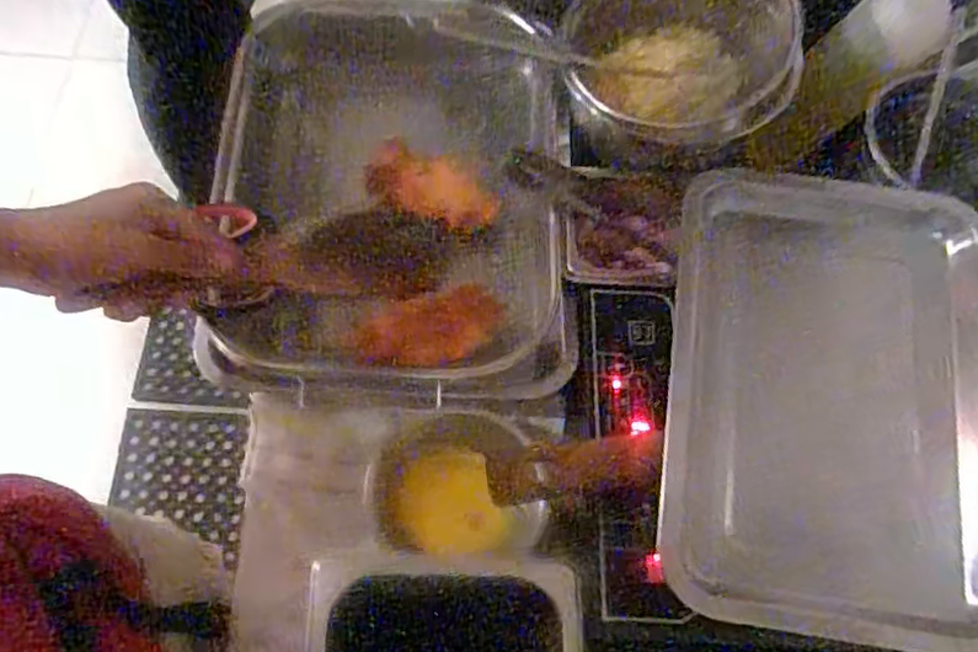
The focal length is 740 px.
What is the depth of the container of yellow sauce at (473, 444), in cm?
53.4
